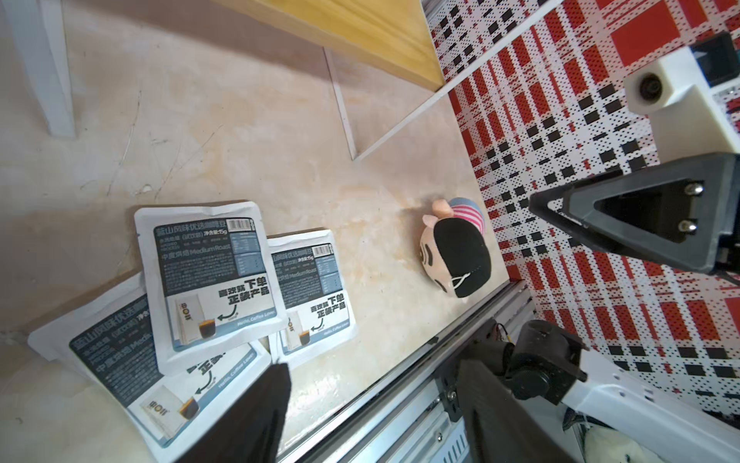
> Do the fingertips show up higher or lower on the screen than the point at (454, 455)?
higher
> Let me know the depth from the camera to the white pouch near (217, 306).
approx. 21.9 cm
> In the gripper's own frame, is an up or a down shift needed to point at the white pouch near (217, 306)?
down
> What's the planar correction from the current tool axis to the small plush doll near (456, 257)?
11.4 cm to the right and 10.8 cm down
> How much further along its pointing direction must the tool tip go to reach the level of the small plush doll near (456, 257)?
approx. 24.1 cm
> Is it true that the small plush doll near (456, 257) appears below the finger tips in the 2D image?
no
